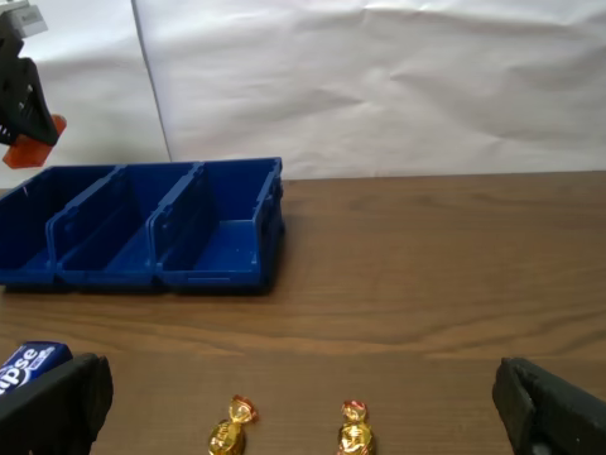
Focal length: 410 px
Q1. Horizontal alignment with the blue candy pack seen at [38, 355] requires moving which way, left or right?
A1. left

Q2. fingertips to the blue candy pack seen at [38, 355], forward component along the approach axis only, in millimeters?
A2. 152

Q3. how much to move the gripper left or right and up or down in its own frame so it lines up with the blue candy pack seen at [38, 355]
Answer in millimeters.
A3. left: 206, down: 156

